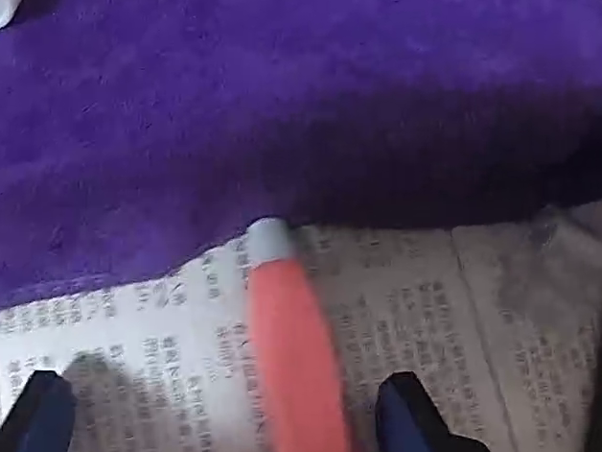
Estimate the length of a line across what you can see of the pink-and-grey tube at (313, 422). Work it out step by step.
Actual size ≈ 1.6 cm
Edge pixels: (267, 431), (347, 416)
Apparent size = sqrt((347 - 267)^2 + (431 - 416)^2) = 81 px
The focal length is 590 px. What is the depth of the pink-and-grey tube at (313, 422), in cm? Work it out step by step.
Depth = focal length * actual size / apparent size = 590 * 1.6 / 81 = 11.7 cm
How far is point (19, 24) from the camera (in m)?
0.161
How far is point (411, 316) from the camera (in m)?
0.130
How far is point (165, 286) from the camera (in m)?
0.133
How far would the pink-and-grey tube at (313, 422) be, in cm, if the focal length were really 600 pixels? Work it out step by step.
Depth = focal length * actual size / apparent size = 600 * 1.6 / 81 = 11.9 cm
